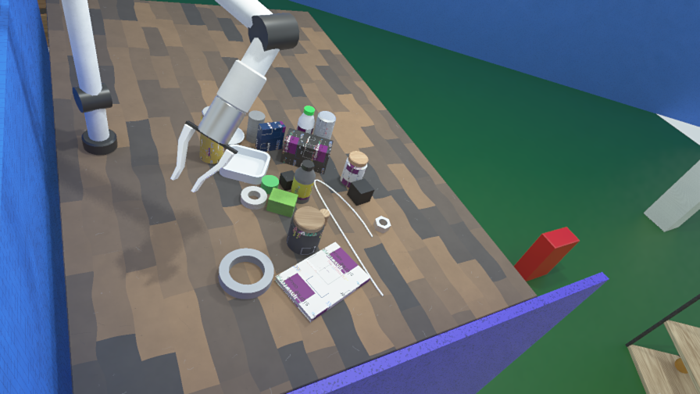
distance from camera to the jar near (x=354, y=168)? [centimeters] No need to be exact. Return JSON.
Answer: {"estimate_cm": 118}
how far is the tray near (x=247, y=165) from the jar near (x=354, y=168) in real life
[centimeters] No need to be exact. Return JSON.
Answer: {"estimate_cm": 29}
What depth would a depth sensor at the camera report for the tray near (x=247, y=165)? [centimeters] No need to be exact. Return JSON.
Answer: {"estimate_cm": 119}
